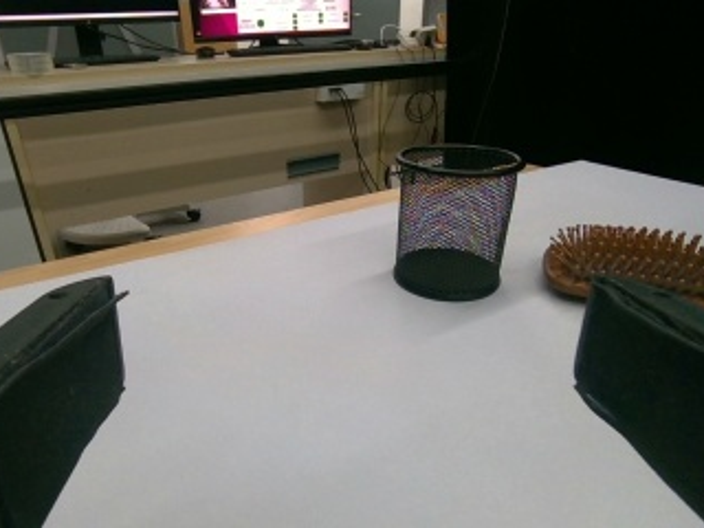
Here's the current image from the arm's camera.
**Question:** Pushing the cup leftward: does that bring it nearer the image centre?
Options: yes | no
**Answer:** yes

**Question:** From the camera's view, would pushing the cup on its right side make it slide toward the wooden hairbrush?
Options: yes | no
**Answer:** no

